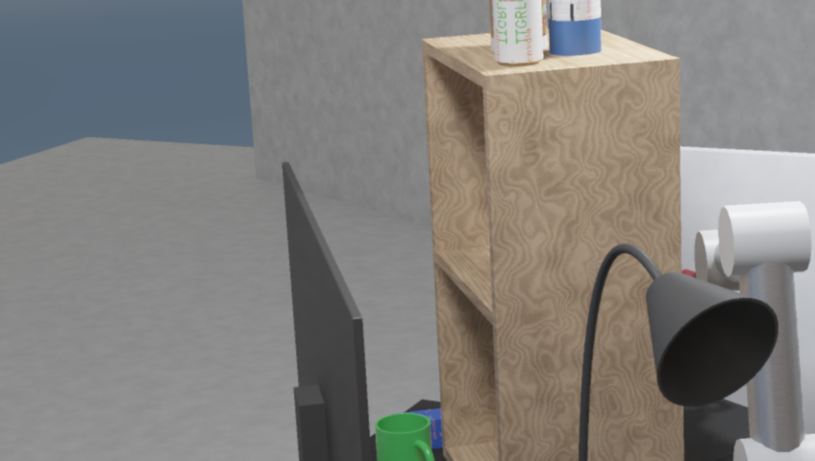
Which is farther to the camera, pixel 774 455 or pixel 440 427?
pixel 440 427

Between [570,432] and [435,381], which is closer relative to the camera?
[570,432]

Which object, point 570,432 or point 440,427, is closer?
point 570,432

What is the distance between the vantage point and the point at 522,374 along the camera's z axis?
72.67 inches

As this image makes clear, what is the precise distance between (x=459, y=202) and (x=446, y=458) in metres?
0.347

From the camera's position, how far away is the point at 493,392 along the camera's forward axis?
85.14 inches

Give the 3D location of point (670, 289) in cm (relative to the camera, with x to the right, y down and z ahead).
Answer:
(22.5, 5.1, 140.4)

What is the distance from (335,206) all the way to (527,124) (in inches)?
186.60

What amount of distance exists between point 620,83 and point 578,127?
0.066 meters

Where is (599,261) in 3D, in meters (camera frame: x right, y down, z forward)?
(0.214, 0.035, 1.833)

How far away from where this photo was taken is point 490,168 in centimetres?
177.9

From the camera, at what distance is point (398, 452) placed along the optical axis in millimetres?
2039

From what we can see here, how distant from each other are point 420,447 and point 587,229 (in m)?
0.384

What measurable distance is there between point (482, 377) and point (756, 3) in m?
2.782

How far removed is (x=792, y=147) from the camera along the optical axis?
15.262 feet

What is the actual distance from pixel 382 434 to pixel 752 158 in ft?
2.415

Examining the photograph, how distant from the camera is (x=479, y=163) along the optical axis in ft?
6.833

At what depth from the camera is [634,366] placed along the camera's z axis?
1.874 m

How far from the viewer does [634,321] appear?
1.860m

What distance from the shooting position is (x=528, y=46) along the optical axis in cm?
179.5

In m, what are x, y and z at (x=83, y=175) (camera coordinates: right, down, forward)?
(-1.447, -0.247, 7.322)

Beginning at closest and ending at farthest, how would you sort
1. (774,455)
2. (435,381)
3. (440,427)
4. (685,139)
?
(774,455) < (440,427) < (435,381) < (685,139)

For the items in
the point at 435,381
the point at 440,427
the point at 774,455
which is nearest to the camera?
the point at 774,455
